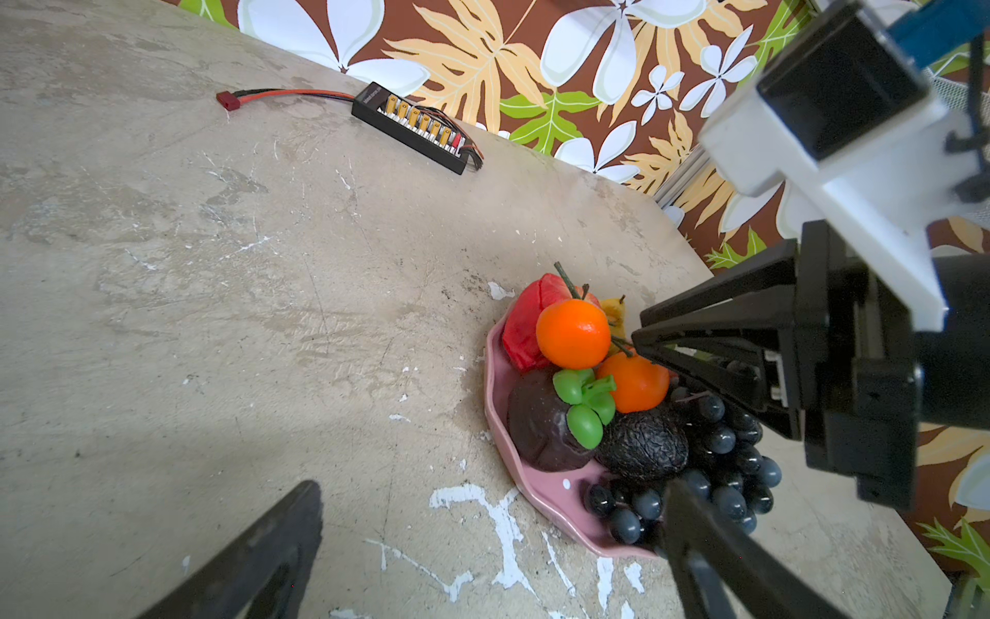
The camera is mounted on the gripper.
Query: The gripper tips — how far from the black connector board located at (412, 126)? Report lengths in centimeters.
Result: approximately 41.0 cm
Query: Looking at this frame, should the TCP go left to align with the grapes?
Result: no
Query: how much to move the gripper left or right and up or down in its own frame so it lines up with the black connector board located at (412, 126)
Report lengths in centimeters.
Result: left: 9.4 cm and up: 8.0 cm
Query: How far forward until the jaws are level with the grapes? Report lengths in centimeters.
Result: approximately 8.7 cm
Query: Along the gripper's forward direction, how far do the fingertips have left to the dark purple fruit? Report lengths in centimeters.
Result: approximately 8.8 cm
